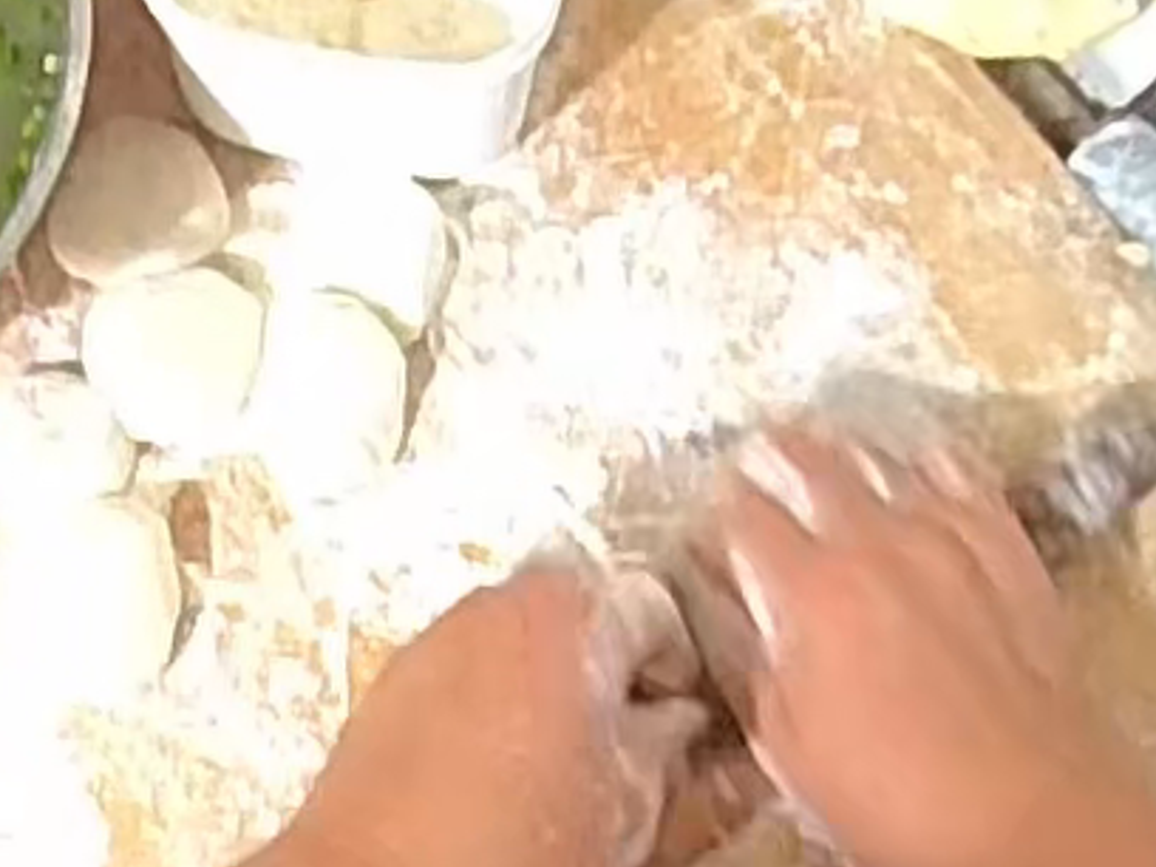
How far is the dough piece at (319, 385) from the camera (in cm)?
50.2
